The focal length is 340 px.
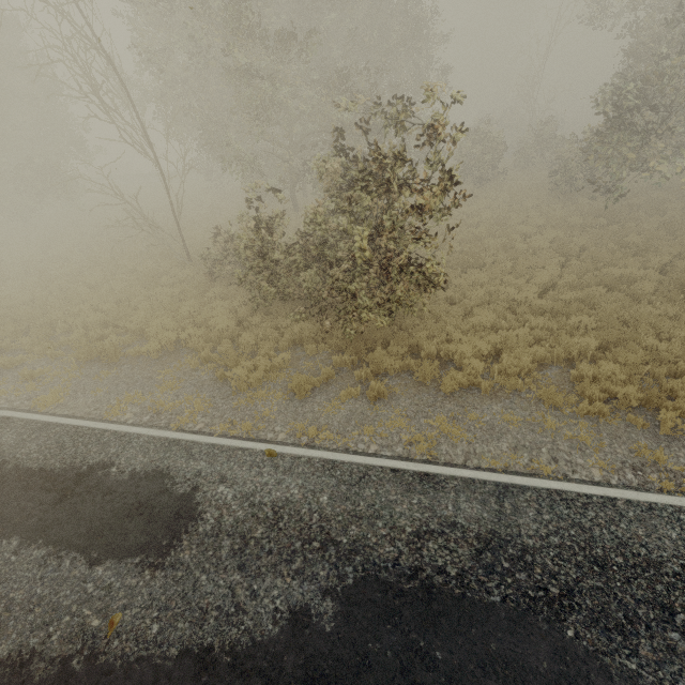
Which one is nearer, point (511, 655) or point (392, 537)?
point (511, 655)

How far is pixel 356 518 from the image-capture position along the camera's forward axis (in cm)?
561

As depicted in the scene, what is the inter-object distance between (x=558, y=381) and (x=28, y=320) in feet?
56.6

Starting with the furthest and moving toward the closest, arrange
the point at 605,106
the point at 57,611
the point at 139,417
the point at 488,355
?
the point at 605,106 → the point at 488,355 → the point at 139,417 → the point at 57,611

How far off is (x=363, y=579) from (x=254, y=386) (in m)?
5.18

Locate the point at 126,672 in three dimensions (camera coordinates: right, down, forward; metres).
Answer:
(-2.67, 4.09, 4.24)

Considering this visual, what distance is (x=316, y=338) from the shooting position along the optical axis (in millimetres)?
10344

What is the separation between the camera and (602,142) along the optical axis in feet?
42.6

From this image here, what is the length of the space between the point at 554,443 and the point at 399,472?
3152 millimetres

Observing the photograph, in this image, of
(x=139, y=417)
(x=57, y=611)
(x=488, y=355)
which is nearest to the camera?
(x=57, y=611)

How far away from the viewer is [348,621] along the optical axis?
14.7 feet

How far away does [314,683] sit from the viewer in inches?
158

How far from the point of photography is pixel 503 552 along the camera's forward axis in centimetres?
501

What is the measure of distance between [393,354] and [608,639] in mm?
6226

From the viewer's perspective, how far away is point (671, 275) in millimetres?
11320

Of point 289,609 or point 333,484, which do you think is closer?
point 289,609

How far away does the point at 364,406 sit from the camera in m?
7.93

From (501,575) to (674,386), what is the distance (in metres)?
5.91

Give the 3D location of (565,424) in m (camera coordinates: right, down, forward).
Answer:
(4.58, 1.68, 7.02)

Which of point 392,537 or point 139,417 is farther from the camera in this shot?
point 139,417

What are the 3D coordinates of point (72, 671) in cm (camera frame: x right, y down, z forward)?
(-339, 413, 429)
